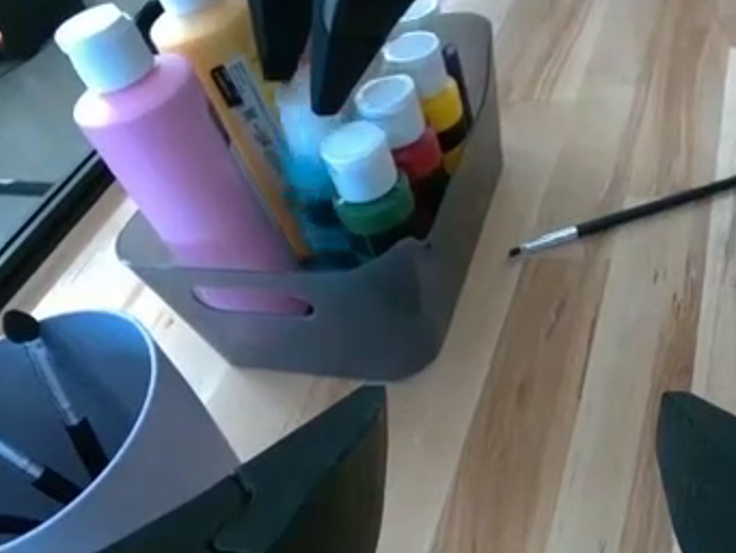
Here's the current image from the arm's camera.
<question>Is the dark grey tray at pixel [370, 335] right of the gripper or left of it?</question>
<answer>My answer: left.</answer>
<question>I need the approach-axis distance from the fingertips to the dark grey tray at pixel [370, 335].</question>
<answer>Estimated 18.2 cm.</answer>
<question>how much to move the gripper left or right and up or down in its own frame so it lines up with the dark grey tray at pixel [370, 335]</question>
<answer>It's 4.8 cm to the left and 5.7 cm down in the gripper's frame.</answer>
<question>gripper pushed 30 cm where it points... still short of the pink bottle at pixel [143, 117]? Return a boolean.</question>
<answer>False</answer>
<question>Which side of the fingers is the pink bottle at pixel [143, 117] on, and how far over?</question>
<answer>Approximately 12.8 cm to the left.</answer>
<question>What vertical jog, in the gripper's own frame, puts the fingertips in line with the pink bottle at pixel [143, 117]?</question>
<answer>The TCP, moving up or down in the gripper's own frame to center on the pink bottle at pixel [143, 117], needs to go 3.4 cm up.</answer>
